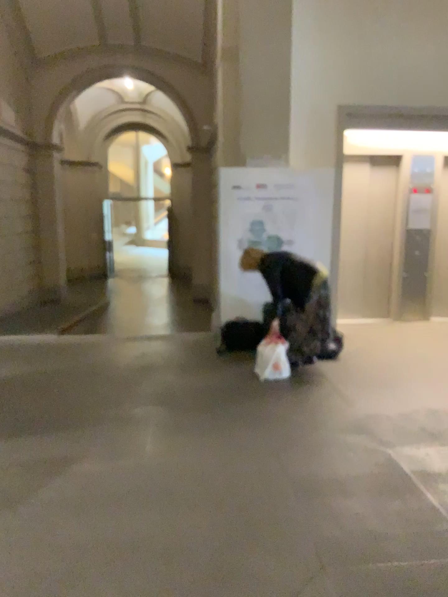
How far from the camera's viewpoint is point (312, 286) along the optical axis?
4.65 m

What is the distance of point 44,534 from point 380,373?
3.27m

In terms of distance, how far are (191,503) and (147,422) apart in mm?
1078

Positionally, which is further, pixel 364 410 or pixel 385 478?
pixel 364 410

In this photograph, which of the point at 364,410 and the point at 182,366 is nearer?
the point at 364,410

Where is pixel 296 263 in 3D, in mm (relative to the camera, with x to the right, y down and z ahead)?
(662, -308, 4684)

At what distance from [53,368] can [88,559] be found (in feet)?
9.13

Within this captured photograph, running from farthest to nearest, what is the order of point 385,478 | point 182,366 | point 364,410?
point 182,366
point 364,410
point 385,478

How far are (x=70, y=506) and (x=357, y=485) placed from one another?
1.53 meters

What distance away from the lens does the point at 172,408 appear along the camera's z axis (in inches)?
152

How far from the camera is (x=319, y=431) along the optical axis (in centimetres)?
345

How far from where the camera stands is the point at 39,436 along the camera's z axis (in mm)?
3367

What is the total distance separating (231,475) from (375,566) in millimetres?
954

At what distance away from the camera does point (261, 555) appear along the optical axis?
2.22 meters

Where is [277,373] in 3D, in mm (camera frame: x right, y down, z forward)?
(469, 680, 4496)

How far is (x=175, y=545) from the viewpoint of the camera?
228 centimetres

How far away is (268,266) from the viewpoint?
477 cm

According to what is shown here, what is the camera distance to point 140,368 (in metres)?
4.78

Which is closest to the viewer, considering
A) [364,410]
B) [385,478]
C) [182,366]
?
[385,478]

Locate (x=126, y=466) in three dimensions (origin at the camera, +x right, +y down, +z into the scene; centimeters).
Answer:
(-58, 100, 297)

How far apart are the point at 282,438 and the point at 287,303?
165 cm

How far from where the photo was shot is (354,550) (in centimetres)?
226
